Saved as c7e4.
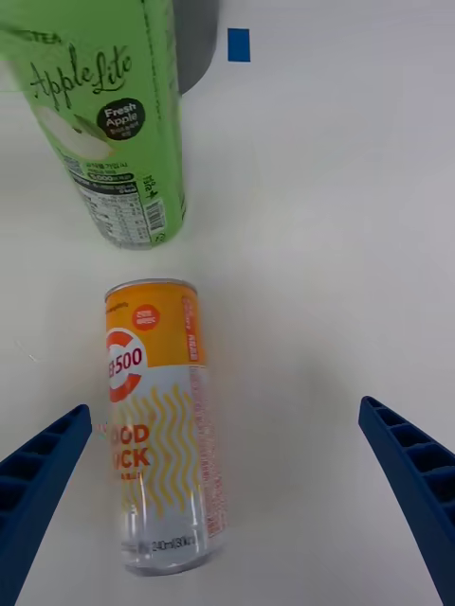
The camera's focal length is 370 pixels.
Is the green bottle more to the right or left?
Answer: left
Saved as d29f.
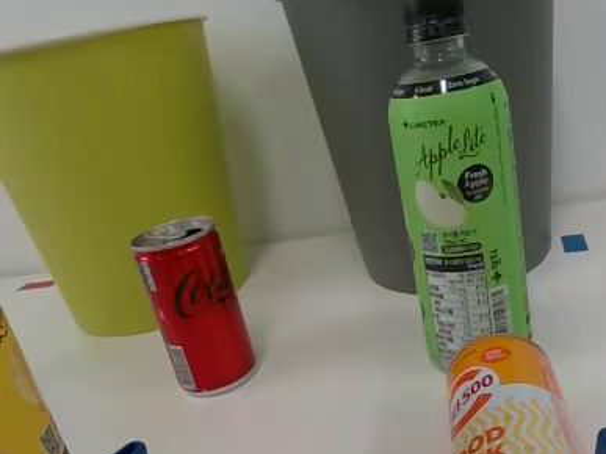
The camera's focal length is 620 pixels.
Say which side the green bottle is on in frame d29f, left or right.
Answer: right
